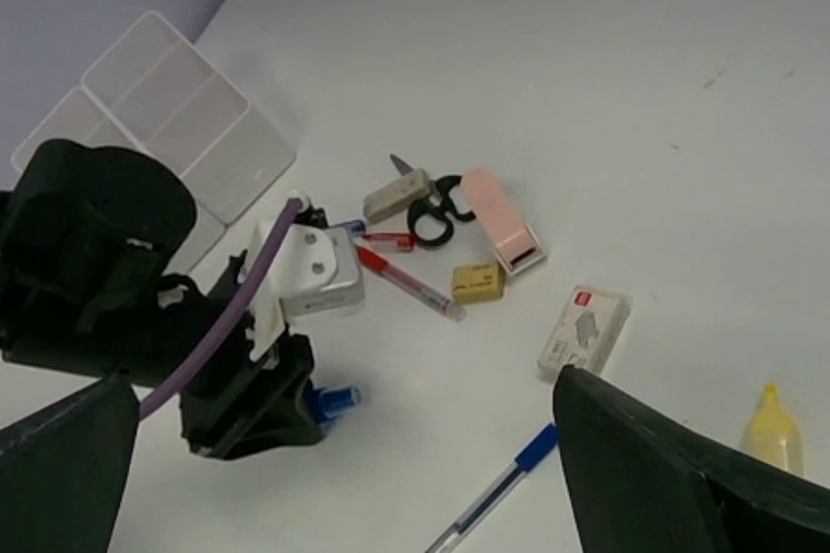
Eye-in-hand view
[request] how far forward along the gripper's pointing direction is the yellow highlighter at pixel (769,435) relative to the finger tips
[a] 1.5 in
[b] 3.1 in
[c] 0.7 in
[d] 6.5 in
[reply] [b] 3.1 in
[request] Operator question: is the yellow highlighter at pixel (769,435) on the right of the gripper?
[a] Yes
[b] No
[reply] [a] Yes
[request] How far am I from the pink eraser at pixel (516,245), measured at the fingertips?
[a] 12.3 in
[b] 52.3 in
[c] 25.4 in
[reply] [a] 12.3 in
